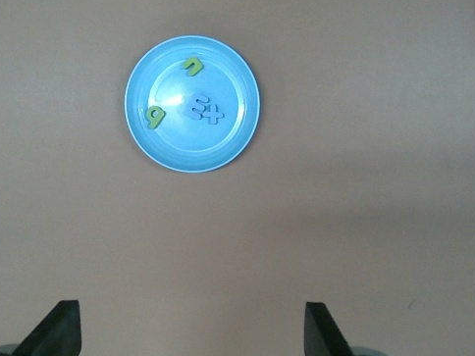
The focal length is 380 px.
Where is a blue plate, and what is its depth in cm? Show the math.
Position in the image: (191, 91)
Opposite edges: (192, 35), (192, 172)
Apparent span = 172 - 35 = 137 px
True span ≈ 19.8 cm
Distance = focal length * true span / apparent span = 380 * 19.8 / 137 = 54.9 cm
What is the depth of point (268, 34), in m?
0.567
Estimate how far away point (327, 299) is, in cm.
62.7
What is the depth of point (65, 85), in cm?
57.9
